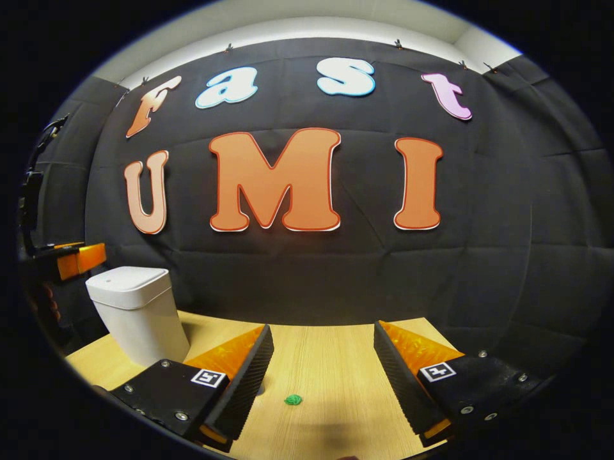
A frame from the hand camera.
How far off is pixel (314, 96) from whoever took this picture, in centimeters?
48.0 centimeters
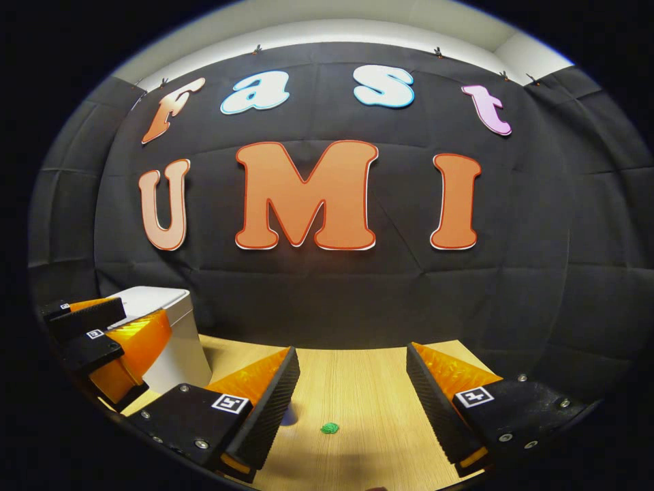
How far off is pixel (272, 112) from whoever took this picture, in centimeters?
49.0 centimeters
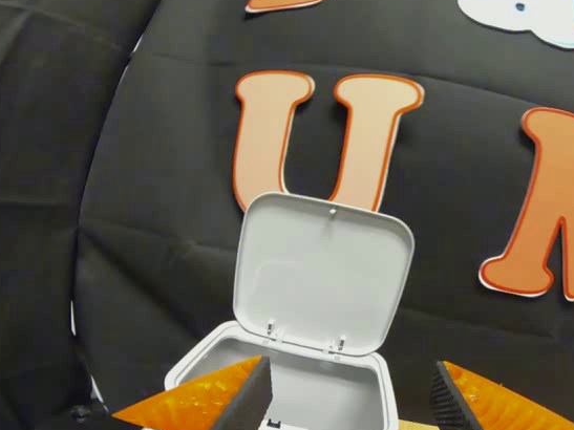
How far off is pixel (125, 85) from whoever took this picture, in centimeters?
64.2 centimeters
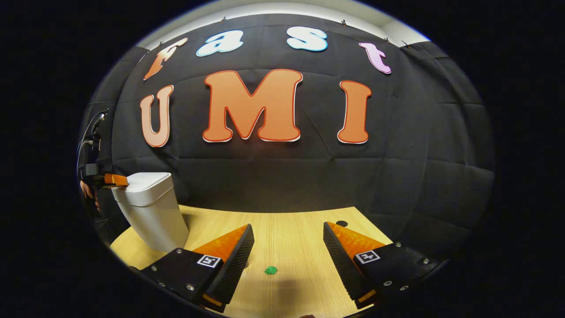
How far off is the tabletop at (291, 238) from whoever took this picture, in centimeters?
44.7 centimeters
